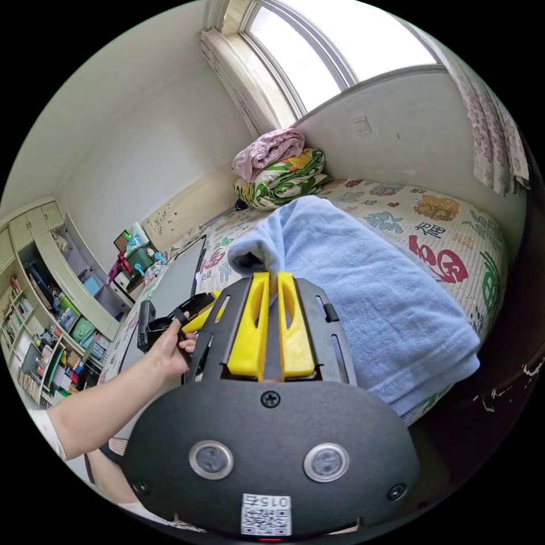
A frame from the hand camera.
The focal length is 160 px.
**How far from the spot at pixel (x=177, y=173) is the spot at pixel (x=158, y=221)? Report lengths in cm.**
119.8 cm.

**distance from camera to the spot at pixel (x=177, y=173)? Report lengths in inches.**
108.0 in.

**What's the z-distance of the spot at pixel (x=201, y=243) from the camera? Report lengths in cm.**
251.2 cm.

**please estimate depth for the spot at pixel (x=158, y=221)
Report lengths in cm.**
311.6 cm.

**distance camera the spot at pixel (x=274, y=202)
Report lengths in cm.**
187.3 cm.

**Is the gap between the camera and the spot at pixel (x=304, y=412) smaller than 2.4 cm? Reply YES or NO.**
NO.

